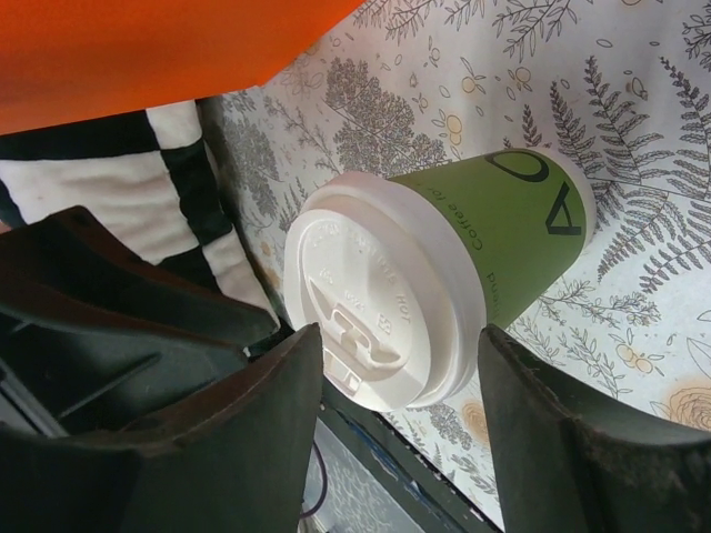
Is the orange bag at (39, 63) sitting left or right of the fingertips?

Left

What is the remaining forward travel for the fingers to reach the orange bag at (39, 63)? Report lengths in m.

0.125 metres

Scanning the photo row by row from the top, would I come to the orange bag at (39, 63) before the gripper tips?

Yes

